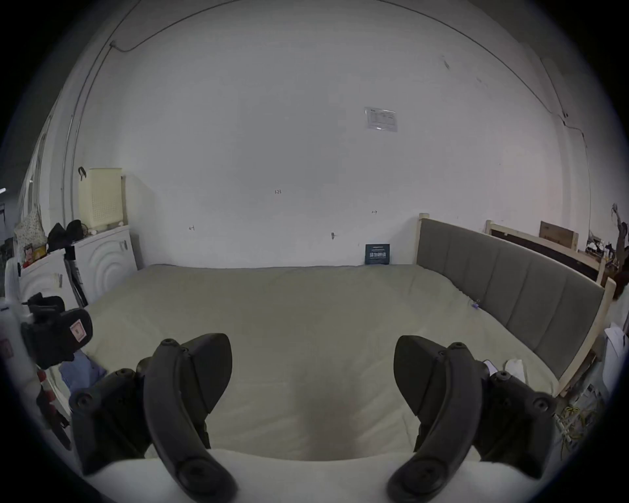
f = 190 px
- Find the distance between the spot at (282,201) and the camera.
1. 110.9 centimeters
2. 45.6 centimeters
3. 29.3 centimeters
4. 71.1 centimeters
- 1.
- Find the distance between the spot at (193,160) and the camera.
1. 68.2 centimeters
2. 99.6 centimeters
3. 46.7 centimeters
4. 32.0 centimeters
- 2.
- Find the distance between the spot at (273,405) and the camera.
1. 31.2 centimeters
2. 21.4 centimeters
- 1.
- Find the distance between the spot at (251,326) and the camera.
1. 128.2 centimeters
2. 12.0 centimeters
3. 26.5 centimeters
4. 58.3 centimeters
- 4.
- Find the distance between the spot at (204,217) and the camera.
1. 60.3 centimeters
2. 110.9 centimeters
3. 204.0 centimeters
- 2.
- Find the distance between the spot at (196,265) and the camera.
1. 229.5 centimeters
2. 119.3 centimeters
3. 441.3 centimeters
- 2.
